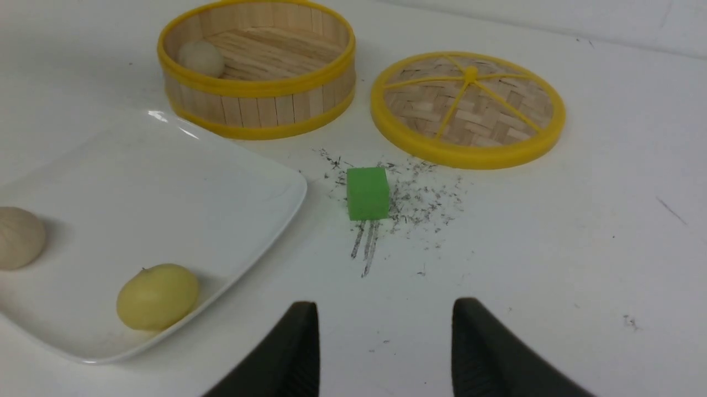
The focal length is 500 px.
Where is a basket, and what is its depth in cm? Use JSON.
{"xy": [280, 92], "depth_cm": 50.4}
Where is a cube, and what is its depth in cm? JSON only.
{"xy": [367, 181], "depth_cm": 44.2}
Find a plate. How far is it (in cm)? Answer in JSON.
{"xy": [158, 196], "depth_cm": 46.1}
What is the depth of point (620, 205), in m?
0.482
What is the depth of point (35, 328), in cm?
35.7
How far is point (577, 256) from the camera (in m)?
0.433
